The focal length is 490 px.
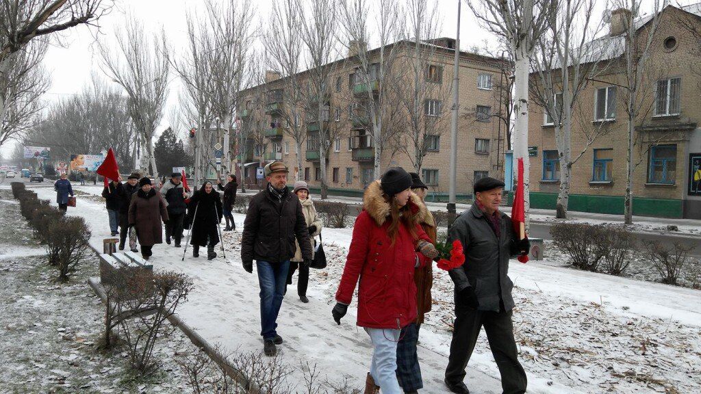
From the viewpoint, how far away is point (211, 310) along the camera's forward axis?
21.2 ft

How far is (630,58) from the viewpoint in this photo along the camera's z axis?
19.0m

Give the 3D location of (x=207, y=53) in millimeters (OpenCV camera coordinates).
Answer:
(-8819, -8861, 30406)

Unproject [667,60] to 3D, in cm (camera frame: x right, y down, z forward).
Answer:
(1584, -683, 2462)

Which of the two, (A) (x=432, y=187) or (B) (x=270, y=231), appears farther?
(A) (x=432, y=187)

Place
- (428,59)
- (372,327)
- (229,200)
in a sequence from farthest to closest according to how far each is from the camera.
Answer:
(428,59)
(229,200)
(372,327)

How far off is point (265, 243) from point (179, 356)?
4.61 feet

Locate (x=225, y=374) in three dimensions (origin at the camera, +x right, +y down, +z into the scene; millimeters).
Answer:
(-796, 1132, 3135)

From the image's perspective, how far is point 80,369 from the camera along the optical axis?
467 centimetres

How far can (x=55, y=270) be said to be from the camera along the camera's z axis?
9.03m

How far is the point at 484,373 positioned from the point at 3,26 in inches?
442

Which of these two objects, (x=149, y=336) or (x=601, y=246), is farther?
(x=601, y=246)

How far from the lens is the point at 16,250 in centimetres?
1141

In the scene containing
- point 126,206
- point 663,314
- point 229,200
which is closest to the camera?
point 663,314

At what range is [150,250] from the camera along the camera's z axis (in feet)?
33.7

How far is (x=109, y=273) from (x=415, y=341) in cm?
401

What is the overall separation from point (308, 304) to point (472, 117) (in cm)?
3571

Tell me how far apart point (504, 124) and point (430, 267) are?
4123 cm

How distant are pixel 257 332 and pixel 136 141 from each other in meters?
51.0

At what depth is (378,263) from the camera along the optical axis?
3404 mm

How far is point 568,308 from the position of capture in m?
6.68

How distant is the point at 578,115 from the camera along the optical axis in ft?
91.5

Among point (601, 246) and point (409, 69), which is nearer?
point (601, 246)
